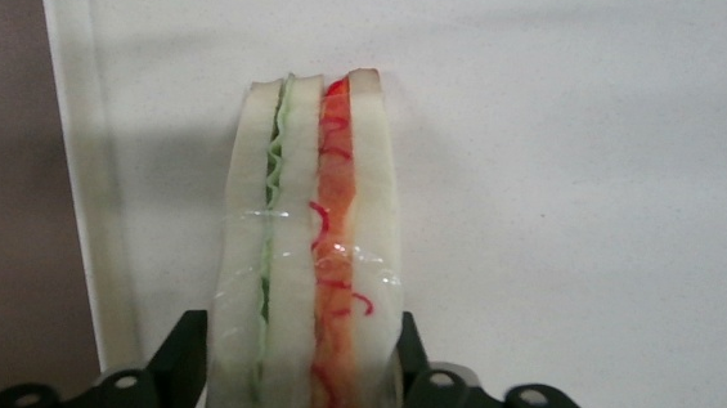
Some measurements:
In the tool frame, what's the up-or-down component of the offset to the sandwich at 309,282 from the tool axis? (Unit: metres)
up 0.03

